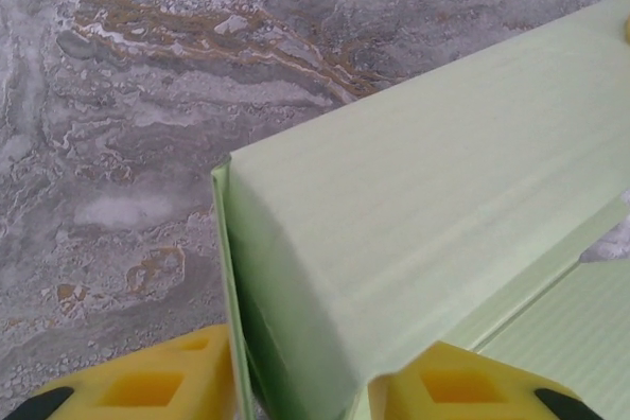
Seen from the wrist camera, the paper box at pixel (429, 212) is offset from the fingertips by 2.8 cm right.
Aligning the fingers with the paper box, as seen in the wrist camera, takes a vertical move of 2.8 cm up.
